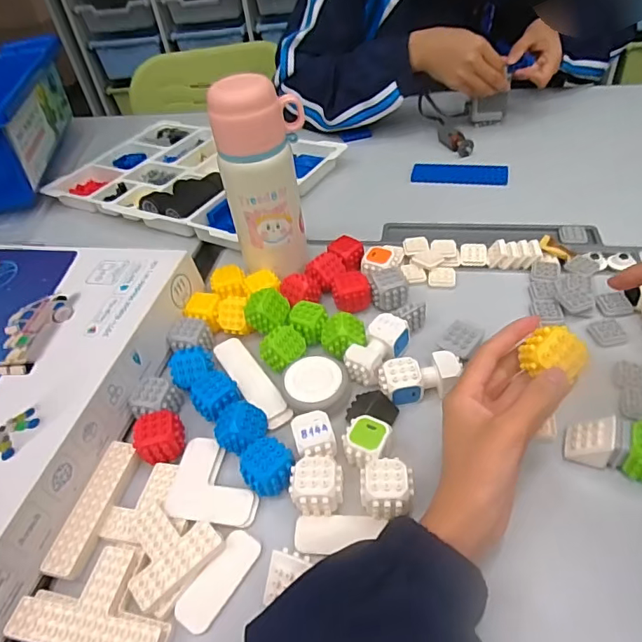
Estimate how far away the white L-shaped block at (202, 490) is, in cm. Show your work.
Opposite edges: (165, 500), (259, 500)
Physical size ≈ 7.3 cm
Size in pixels = 259 − 165 = 94 px
Focal length ≈ 500 px
Distance = focal length × physical size ÷ size in pixels = 500 × 7.3 ÷ 94 = 38.8 cm
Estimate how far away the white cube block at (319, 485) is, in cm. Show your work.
Opposite edges: (316, 454), (316, 516)
Physical size ≈ 4.5 cm
Size in pixels = 516 − 454 = 62 px
Distance = focal length × physical size ÷ size in pixels = 500 × 4.5 ÷ 62 = 36.3 cm
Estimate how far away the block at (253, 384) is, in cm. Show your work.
Opposite edges: (223, 341), (284, 425)
Physical size ≈ 9.5 cm
Size in pixels = √((284 − 223)² + (425 − 341)²) = 104 px
Distance = focal length × physical size ÷ size in pixels = 500 × 9.5 ÷ 104 = 45.7 cm
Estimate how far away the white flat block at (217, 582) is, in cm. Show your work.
Opposite edges: (250, 535), (184, 627)
Physical size ≈ 7.7 cm
Size in pixels = √((250 − 184)² + (627 − 535)²) = 113 px
Distance = focal length × physical size ÷ size in pixels = 500 × 7.7 ÷ 113 = 34.1 cm
